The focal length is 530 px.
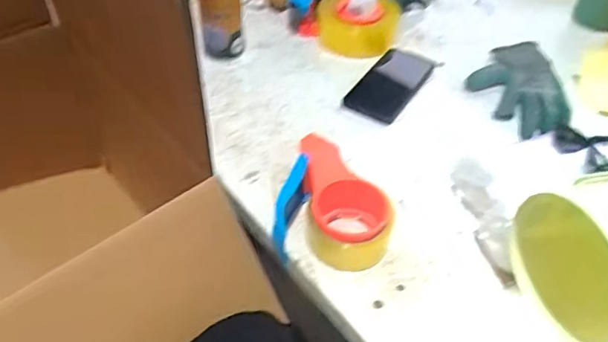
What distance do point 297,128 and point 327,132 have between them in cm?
4.1

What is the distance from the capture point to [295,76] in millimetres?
773

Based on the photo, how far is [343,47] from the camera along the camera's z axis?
2.662 ft

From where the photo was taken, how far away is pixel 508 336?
1.609 ft

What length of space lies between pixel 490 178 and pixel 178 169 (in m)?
0.767

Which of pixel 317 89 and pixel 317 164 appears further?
pixel 317 89

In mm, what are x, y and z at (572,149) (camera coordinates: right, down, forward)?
(314, -26, 614)

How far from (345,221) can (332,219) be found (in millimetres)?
16

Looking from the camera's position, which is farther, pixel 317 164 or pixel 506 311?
pixel 317 164

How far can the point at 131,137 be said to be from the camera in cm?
103.1

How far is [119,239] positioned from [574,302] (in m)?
0.452

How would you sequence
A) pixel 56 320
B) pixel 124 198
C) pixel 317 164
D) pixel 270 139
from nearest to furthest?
pixel 56 320, pixel 317 164, pixel 270 139, pixel 124 198

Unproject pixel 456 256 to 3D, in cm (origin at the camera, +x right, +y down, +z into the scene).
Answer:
(16.5, 9.2, 56.9)

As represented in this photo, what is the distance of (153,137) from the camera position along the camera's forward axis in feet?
3.411

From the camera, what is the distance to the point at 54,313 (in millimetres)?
472

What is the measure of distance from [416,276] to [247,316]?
7.12 inches

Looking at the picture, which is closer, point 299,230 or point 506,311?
point 506,311

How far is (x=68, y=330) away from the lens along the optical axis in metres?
0.482

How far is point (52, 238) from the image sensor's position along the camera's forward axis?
103.4 cm

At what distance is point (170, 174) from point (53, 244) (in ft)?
0.916

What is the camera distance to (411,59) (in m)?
0.811

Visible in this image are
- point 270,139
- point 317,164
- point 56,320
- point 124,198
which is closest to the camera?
point 56,320

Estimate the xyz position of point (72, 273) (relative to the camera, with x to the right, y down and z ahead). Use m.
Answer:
(-0.207, 0.091, 0.470)
